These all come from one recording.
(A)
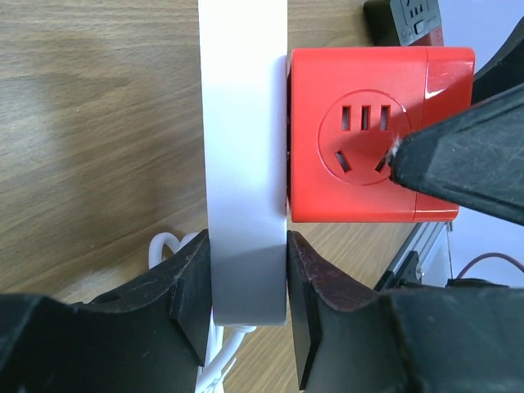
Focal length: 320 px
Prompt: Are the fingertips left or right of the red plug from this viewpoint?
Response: left

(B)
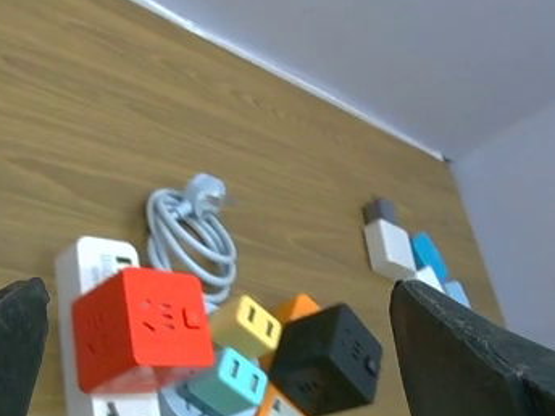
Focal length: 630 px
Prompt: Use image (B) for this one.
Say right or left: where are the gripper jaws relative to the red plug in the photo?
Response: right

